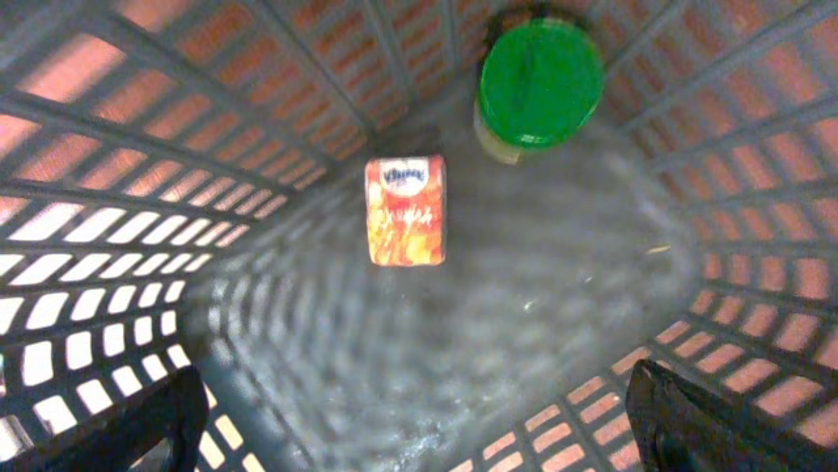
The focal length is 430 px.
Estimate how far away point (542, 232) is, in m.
0.314
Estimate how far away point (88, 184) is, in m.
0.171
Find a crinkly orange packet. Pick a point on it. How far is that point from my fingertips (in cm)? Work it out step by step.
Where the fingertips would meet: pixel (416, 387), depth ~ 9.5 cm
Crinkly orange packet: pixel (406, 181), depth ~ 29.6 cm
Ahead = object depth - fingertip depth = 29.6 - 9.5 = 20.1 cm
Right of the fingertips ~ -0.9 cm
Down from the fingertips ~ -7.2 cm
Straight-line distance = sqrt(ahead**2 + right**2 + down**2) = sqrt(20.1**2 + (-0.9)**2 + (-7.2)**2) = 21.4 cm
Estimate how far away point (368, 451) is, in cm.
33.0
